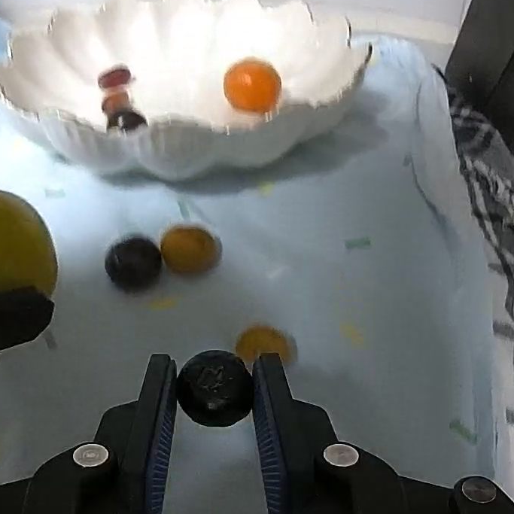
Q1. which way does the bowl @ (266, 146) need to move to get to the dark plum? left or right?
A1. left

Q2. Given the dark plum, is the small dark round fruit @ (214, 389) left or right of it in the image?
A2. right

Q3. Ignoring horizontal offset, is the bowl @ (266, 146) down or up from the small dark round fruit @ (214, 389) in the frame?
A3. up

